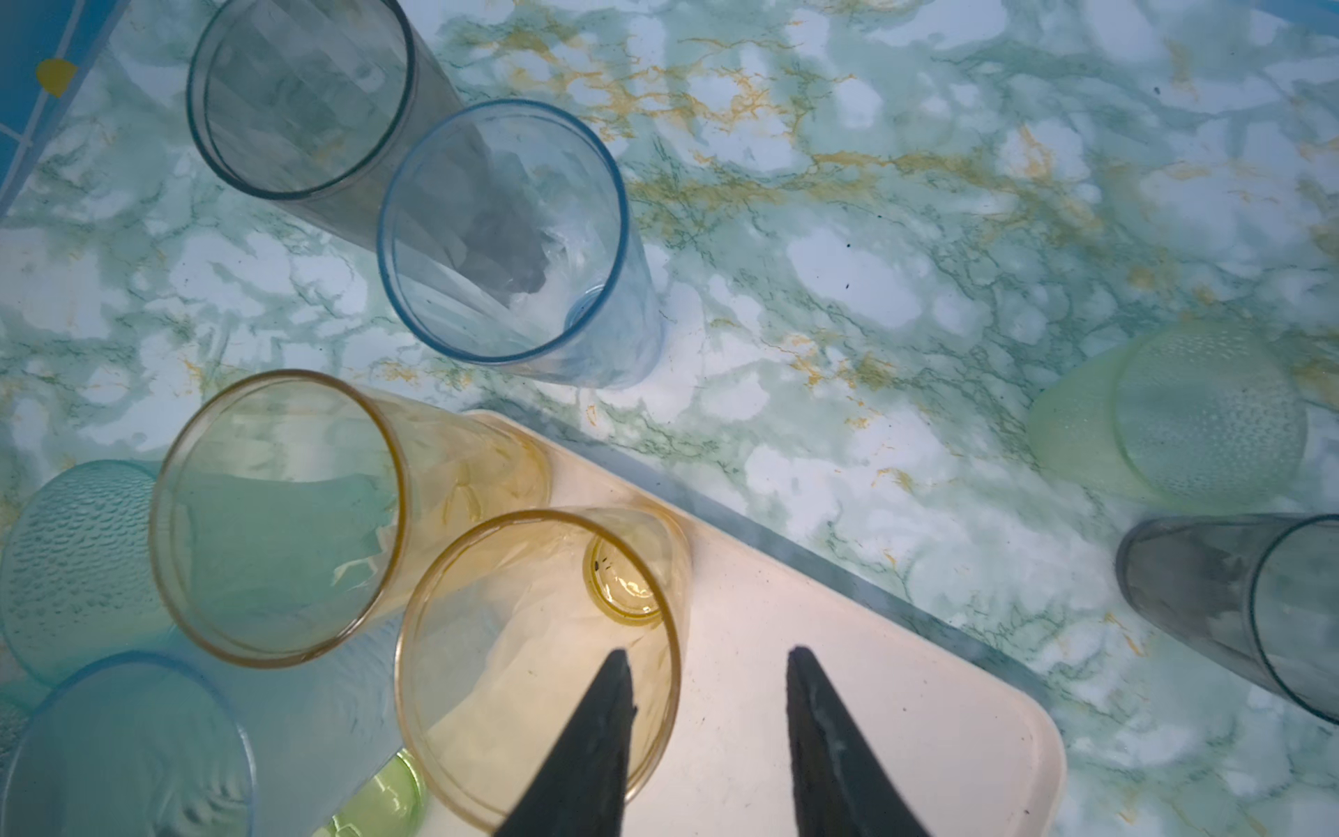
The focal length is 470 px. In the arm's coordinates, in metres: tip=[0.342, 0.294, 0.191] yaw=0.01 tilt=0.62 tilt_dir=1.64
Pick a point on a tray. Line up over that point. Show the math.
Tray: pixel (837, 698)
Where the gripper would land: (709, 555)
Gap right in the picture ≈ 0.024 m
Gap up in the picture ≈ 0.002 m
Picture right, in the arm's axes = (cos(yaw), sin(yaw)) = (cos(0.01), sin(0.01)) = (1.000, 0.010)
Picture up, in the arm's axes = (-sin(yaw), cos(yaw)) = (-0.010, 1.000)
Move = gap right × picture right + gap up × picture up = 0.024 × (1.000, 0.010) + 0.002 × (-0.010, 1.000) = (0.024, 0.002) m
Target = tip + move = (0.342, 0.294) + (0.024, 0.002) = (0.366, 0.296) m
Length of the move = √(0.024² + 0.002²) = 0.024 m
Lined up before the move (within 0.02 m)? 0.024 ≥ 0.02, so no
